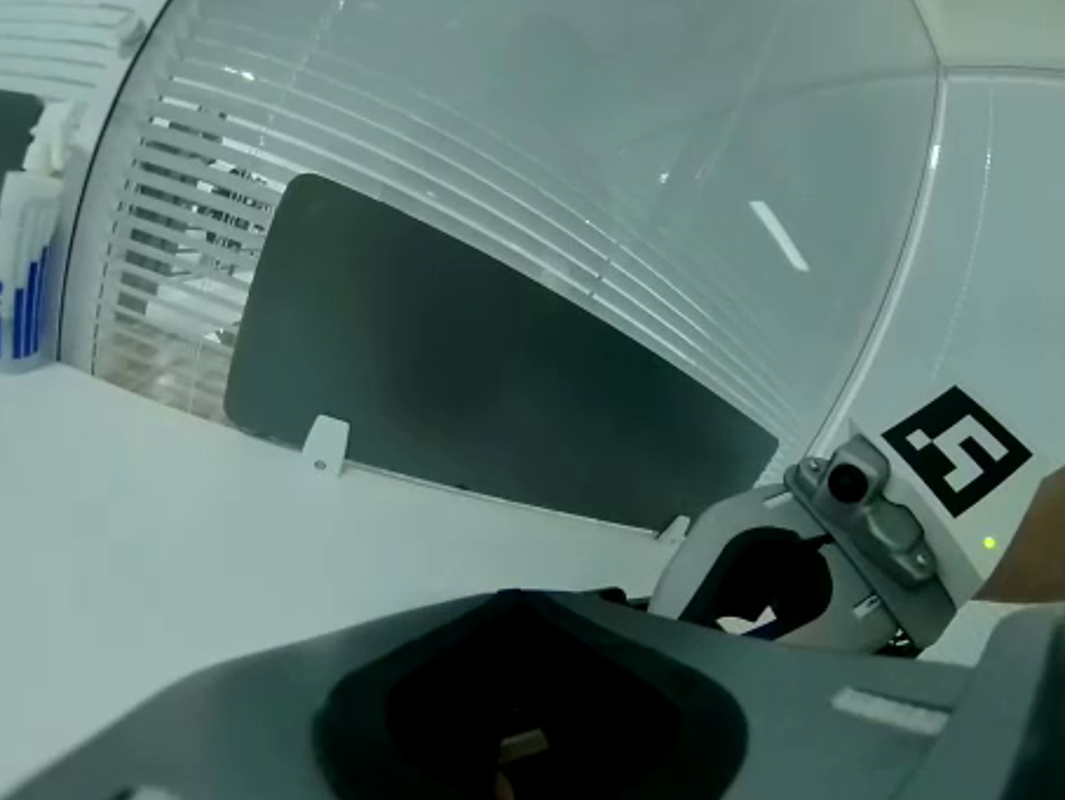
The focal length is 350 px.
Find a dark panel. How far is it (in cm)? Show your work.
Position in the image: (477, 390)
Endpoints: (463, 488), (544, 288)
Apparent size = √((544 − 463)² + (488 − 288)²) = 216 px
Actual size ≈ 23.2 cm
Distance = focal length × actual size / apparent size = 350 × 23.2 / 216 = 37.6 cm
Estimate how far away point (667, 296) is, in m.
0.43
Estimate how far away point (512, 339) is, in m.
0.34
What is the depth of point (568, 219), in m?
0.35
